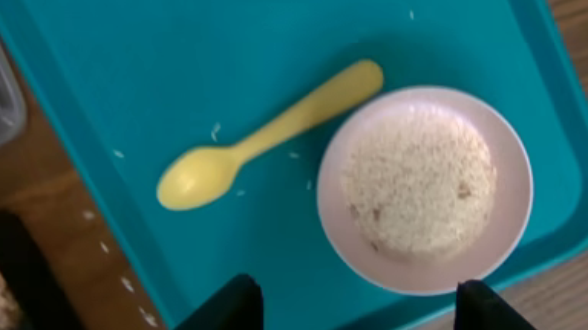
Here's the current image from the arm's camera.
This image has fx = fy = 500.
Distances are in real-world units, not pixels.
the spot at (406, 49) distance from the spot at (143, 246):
8.4in
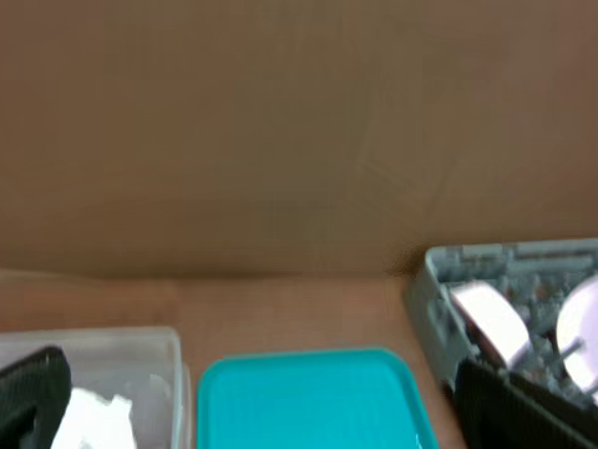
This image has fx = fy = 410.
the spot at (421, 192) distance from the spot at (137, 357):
18.0in
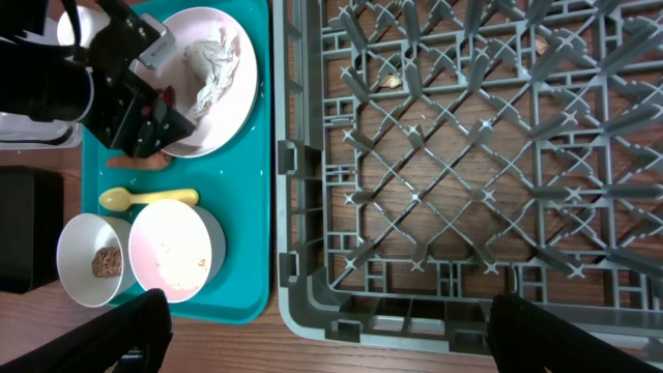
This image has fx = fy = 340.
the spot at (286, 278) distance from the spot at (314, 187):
4.1in
